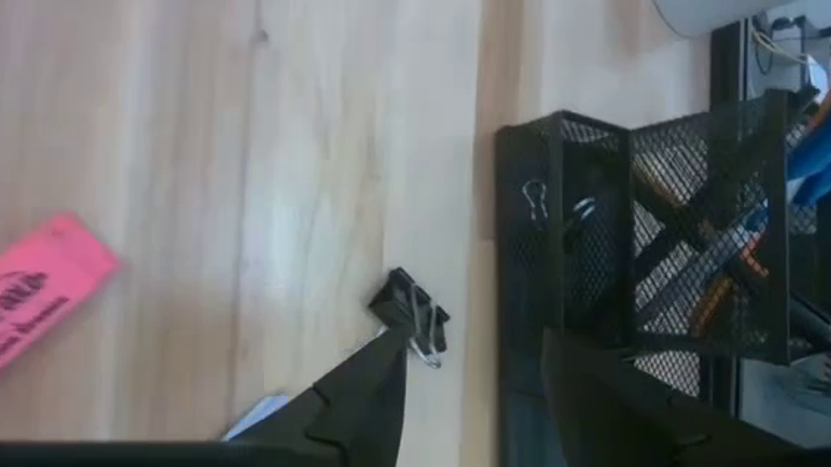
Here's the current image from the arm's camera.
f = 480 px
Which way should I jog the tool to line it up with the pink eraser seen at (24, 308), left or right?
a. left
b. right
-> a.
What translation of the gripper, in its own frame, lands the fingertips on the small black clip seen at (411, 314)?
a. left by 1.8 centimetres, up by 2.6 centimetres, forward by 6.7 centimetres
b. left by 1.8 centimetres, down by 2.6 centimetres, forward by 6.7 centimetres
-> b.
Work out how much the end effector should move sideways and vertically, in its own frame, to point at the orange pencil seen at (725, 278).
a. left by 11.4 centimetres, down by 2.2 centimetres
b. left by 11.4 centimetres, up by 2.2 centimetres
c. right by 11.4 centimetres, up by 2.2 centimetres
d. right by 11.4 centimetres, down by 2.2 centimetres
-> d.
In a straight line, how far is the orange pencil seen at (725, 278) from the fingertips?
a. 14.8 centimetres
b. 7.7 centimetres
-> a.
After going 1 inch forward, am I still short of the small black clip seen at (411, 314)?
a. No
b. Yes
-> b.
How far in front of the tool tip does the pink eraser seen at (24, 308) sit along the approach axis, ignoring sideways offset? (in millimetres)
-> 13 millimetres.
